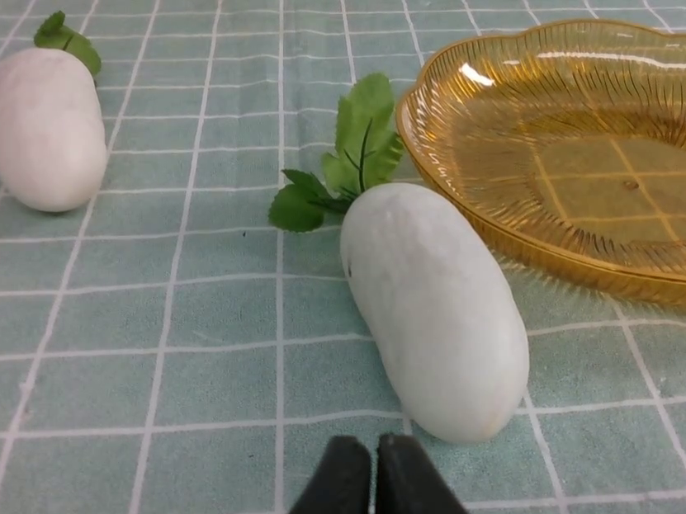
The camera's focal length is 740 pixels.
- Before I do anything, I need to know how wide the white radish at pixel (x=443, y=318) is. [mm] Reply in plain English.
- The width across the white radish at pixel (x=443, y=318) works out to 51 mm.
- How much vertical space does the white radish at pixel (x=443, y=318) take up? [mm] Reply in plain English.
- As it sits, the white radish at pixel (x=443, y=318) is 52 mm tall.
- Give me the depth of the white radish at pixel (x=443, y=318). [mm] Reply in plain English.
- Relative to the camera, the white radish at pixel (x=443, y=318) sits at a depth of 244 mm.
